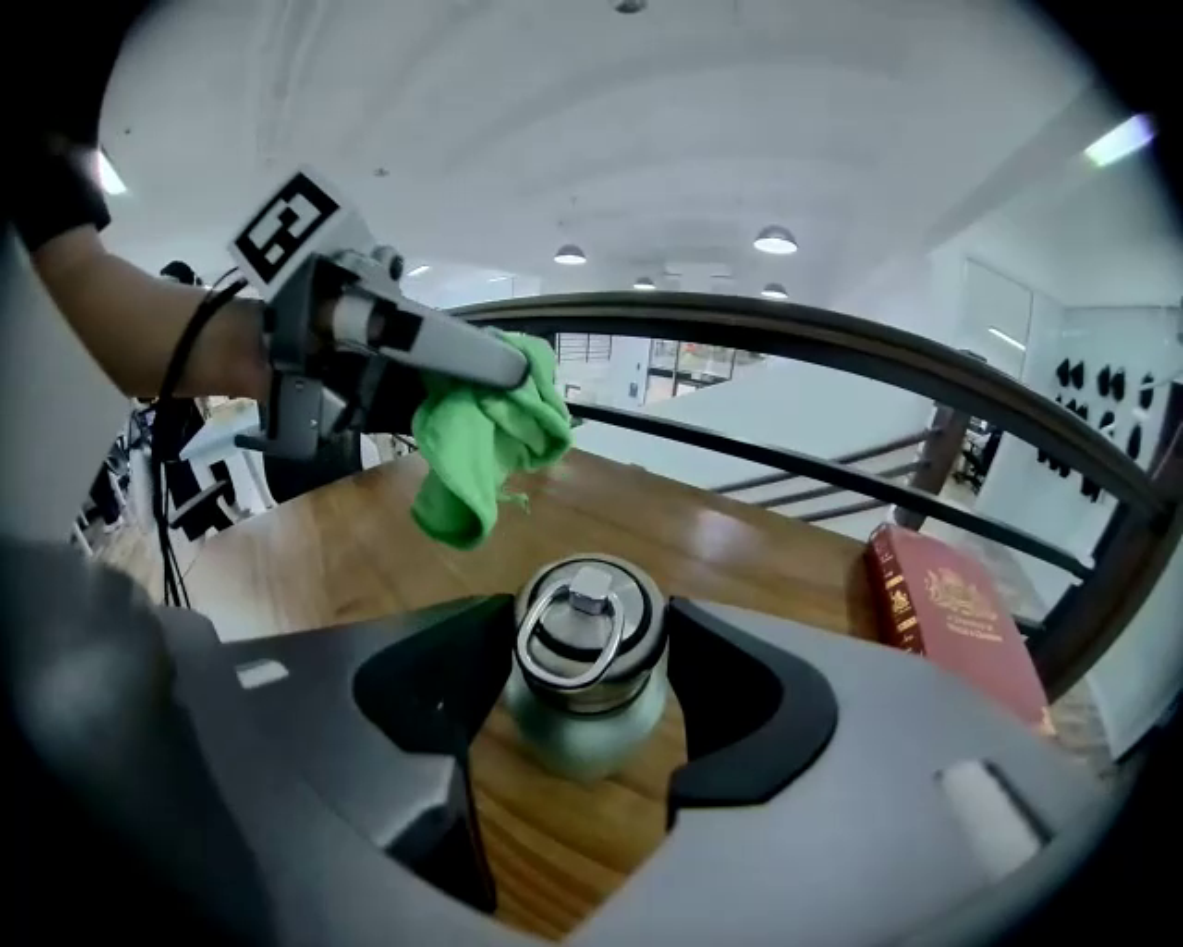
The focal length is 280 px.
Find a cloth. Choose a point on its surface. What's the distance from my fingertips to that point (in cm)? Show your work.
Where the fingertips would meet: pixel (576, 596), depth ≈ 10.7 cm
Cloth: pixel (485, 435), depth ≈ 14.9 cm
Ahead = object depth - fingertip depth = 14.9 - 10.7 = 4.2 cm
Right of the fingertips ≈ -5.4 cm
Down from the fingertips ≈ -7.0 cm
Distance = √(ahead² + right² + down²) = √(4.2² + (-5.4)² + (-7.0)²) = 9.8 cm
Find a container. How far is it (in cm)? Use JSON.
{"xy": [588, 651], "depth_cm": 7.2}
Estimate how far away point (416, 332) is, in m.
0.114
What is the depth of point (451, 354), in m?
0.125
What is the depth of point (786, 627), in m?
0.057
